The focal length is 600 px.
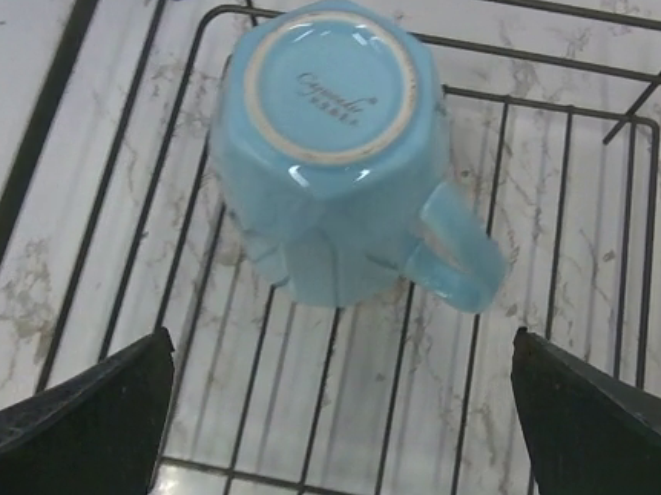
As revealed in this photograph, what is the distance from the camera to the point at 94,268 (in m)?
0.294

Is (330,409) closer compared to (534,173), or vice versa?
(330,409)

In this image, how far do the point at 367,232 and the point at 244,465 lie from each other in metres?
0.142

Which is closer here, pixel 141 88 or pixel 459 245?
pixel 459 245

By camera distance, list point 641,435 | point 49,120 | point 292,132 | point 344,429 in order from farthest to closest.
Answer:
point 344,429 > point 49,120 > point 292,132 > point 641,435

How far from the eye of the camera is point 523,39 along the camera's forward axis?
0.322 meters

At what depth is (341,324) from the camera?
0.281 metres

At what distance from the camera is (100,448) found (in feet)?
0.347

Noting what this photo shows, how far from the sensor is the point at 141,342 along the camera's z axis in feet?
0.444

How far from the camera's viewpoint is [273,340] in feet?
0.917

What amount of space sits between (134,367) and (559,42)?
28.9 cm

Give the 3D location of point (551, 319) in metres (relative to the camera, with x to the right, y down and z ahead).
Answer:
(0.104, 0.034, 0.277)

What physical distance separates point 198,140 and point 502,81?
0.529 ft

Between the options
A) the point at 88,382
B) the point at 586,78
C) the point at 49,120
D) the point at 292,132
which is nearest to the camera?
the point at 88,382

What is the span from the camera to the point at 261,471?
0.263m

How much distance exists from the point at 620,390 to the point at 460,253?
100 millimetres

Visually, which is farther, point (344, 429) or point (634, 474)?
point (344, 429)

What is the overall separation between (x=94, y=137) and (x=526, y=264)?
228 millimetres

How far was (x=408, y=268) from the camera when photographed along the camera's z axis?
240mm

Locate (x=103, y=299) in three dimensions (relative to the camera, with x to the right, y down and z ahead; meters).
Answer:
(-0.109, 0.025, 0.289)

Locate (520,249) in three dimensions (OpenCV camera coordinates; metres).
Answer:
(0.092, 0.001, 0.288)

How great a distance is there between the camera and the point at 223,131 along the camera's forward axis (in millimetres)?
167

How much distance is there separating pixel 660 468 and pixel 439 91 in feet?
0.398
